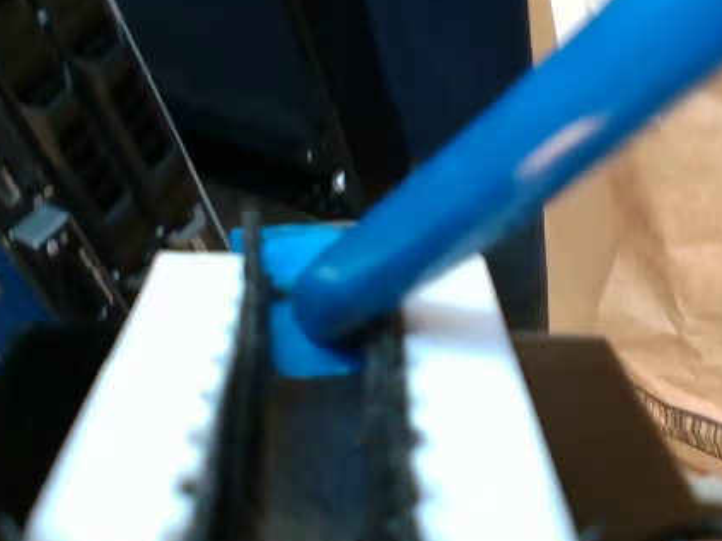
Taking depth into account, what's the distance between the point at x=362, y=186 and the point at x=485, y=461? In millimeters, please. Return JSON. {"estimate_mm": 494}
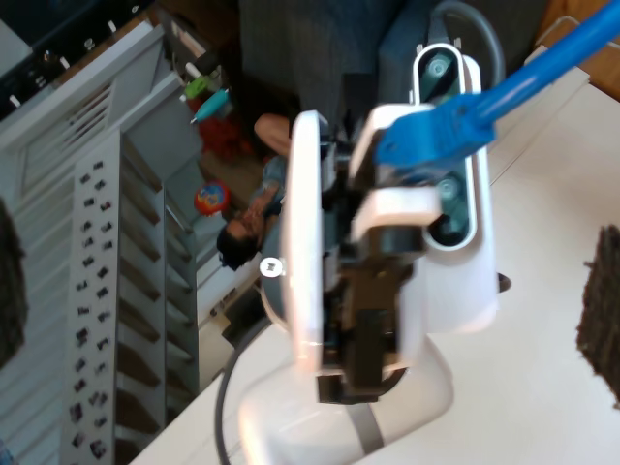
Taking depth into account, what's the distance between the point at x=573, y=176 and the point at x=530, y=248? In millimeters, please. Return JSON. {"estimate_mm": 266}
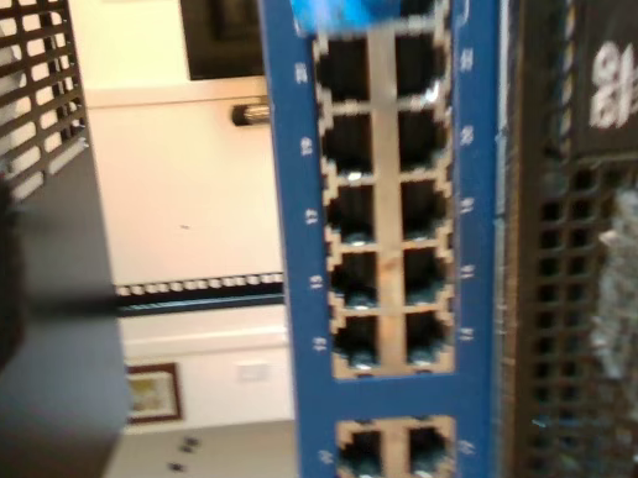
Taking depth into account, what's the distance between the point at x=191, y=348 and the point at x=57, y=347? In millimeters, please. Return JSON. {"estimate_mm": 1631}
